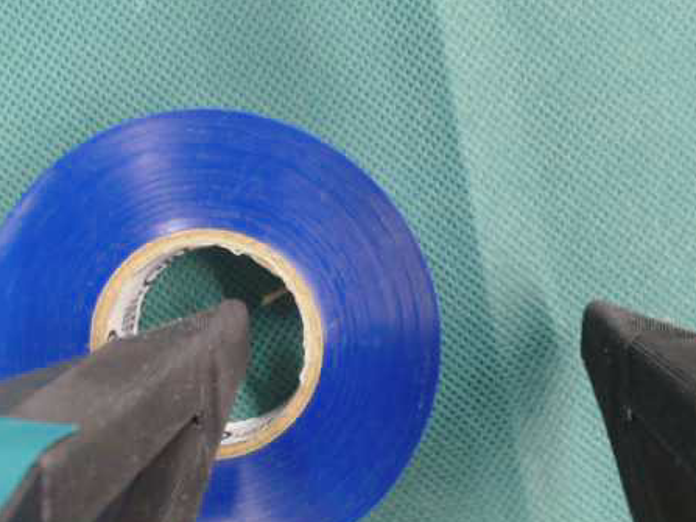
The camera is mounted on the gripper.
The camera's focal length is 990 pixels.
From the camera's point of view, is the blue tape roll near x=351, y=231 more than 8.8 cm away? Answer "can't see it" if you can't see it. yes
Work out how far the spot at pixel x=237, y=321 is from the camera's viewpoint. 16.4 cm
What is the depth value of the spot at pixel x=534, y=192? 17.4 cm
